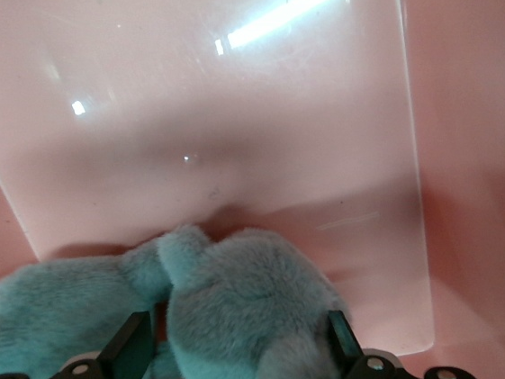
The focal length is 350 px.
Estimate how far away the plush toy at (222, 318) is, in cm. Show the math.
Actual span ≈ 6.4 cm
Endpoints: (166, 318), (326, 318)
Span in the image = 326 − 166 = 160 px
Distance = focal length × actual span ÷ span in the image = 350 × 6.4 ÷ 160 = 14.0 cm
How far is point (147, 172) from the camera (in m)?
0.18
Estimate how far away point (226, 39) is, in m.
0.16
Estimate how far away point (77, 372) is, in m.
0.11
